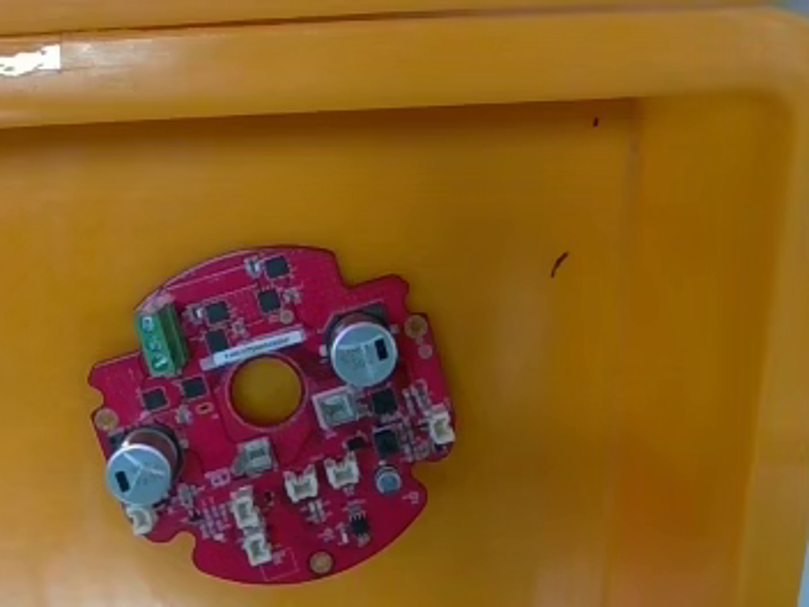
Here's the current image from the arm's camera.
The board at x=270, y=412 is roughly 88 millimeters across.
